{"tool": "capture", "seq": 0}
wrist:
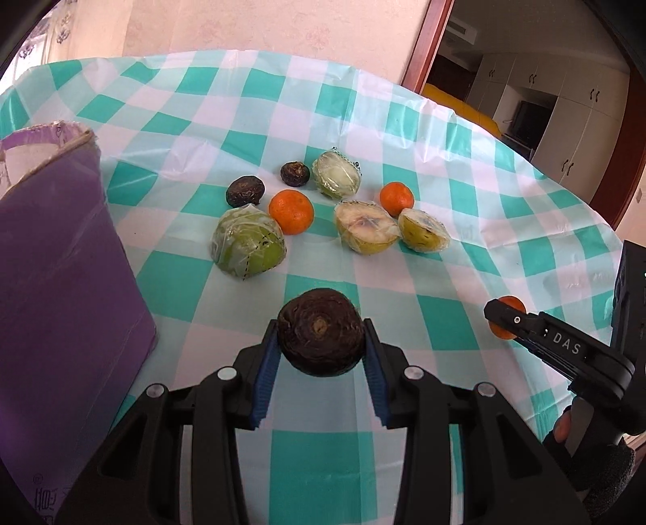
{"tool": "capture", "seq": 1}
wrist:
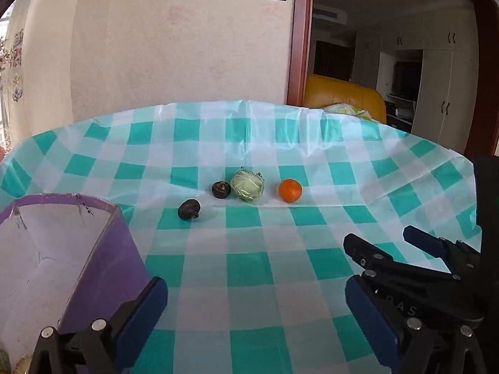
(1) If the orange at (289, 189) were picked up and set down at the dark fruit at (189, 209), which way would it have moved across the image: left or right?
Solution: Left.
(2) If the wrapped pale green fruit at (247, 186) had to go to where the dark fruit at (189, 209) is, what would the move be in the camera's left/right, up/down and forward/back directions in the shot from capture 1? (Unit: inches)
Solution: 3.6 in to the left; 1.7 in down; 2.1 in back.
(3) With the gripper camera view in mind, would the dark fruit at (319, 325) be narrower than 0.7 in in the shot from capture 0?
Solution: No.
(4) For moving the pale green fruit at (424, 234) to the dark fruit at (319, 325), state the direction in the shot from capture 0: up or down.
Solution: Down.
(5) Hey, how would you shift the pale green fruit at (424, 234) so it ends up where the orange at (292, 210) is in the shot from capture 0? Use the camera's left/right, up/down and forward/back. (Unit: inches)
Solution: 4.9 in to the left; 0.6 in up; 1.0 in back.
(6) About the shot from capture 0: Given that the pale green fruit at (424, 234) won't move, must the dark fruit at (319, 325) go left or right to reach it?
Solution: Right.
